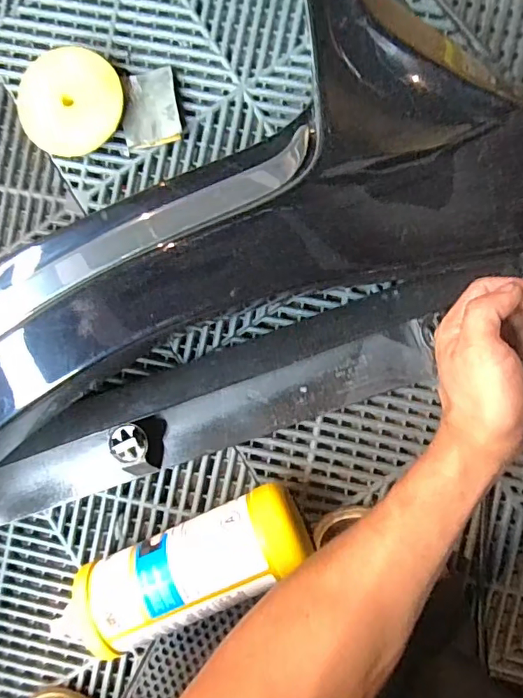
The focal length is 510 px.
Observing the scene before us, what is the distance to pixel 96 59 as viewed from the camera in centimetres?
47.7

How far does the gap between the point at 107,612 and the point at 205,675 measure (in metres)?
0.200

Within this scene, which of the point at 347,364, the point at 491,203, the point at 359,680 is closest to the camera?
the point at 359,680

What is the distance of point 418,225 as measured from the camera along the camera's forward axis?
36.9 cm

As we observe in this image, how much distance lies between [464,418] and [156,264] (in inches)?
8.99

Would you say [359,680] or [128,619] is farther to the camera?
[128,619]

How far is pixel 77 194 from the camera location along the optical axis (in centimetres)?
50.5

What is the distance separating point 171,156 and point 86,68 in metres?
0.110

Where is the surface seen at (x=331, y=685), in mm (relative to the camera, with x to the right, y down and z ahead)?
(36, 174, 269)

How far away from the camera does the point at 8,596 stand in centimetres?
52.4

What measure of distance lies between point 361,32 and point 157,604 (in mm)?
488

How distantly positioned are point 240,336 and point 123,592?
25.0 centimetres

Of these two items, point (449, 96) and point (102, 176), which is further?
point (102, 176)

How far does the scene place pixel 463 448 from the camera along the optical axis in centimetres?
31.3

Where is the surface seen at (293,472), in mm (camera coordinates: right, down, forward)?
(31, 123, 513)

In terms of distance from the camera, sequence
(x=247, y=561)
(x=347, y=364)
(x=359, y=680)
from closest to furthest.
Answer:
(x=359, y=680), (x=247, y=561), (x=347, y=364)

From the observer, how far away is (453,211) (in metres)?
0.368

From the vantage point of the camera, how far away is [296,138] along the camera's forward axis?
15.46 inches

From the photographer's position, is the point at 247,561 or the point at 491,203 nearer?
the point at 491,203

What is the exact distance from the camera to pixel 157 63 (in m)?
0.498

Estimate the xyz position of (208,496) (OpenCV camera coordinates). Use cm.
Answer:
(-5.3, 14.6, 50.8)

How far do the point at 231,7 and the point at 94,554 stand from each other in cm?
56.2

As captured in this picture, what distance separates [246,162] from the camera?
0.395 metres
